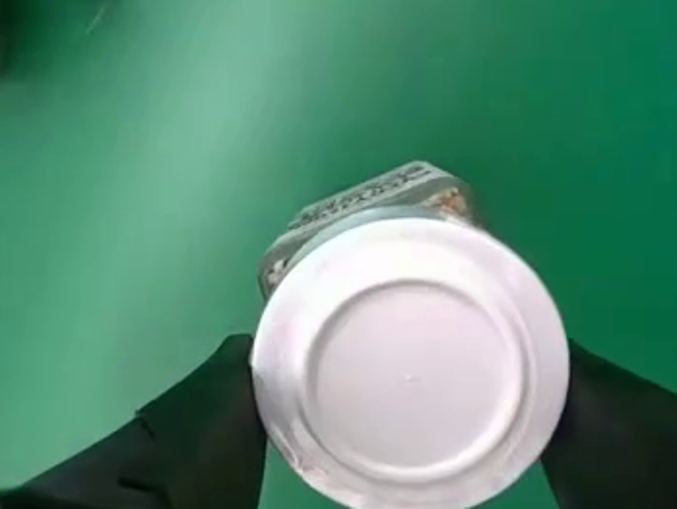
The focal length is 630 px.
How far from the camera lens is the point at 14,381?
0.648 feet

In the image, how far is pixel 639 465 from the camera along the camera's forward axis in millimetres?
71

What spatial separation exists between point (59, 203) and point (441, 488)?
0.150 meters

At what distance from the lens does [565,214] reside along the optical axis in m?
0.203

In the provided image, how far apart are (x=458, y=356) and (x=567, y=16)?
15.0 centimetres

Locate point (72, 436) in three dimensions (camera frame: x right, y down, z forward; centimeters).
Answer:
(-8.6, 5.8, 20.1)

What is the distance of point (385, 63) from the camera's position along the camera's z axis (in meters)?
0.193

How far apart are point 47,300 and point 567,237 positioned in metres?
0.167

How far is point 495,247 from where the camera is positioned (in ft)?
0.285

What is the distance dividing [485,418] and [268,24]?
0.469 feet

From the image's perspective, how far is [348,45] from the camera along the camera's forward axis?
0.192 m

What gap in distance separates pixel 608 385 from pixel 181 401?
55 mm

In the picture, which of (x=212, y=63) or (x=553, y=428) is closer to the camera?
(x=553, y=428)

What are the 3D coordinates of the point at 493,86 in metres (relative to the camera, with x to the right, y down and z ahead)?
(0.049, -0.053, 0.197)

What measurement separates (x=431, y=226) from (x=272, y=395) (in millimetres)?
33

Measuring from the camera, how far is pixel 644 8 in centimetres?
19.7

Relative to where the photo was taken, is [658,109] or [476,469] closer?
[476,469]

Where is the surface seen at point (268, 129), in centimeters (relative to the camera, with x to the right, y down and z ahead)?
(-2.1, -3.8, 19.3)

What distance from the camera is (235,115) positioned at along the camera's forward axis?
19.2 cm

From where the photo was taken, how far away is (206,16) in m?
0.187

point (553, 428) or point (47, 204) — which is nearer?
point (553, 428)
